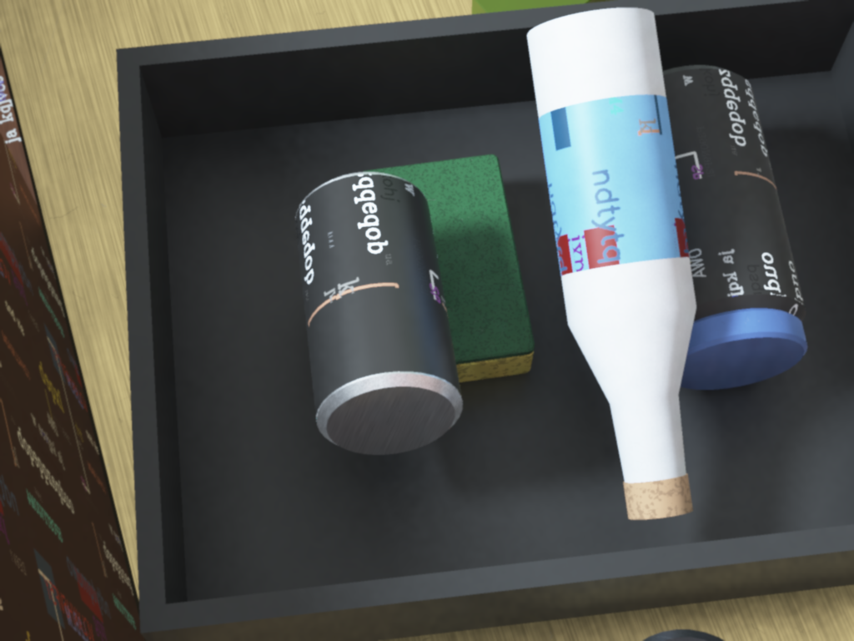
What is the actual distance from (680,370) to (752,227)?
86 mm

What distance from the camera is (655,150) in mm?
675

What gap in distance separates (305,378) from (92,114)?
20.2 centimetres

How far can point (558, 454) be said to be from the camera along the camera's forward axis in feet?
2.465

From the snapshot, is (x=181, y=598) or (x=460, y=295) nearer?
(x=181, y=598)

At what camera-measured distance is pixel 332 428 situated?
66.4 centimetres

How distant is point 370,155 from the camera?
0.819m

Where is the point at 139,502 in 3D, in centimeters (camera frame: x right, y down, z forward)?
(-12.8, 8.1, 66.6)

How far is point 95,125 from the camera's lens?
32.67 inches

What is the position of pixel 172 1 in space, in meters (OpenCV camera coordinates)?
(-0.148, -0.185, 0.863)

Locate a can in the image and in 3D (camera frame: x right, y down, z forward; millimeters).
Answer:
(376, 315), at (-22, -2, 658)

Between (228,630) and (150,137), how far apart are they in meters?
0.264

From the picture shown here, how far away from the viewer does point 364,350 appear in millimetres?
650

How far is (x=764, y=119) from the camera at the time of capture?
0.829 meters

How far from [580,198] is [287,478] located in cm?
20.6

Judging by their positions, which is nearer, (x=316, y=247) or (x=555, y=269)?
(x=316, y=247)

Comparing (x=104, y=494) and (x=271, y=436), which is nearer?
(x=271, y=436)

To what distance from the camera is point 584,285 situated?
67.7 cm
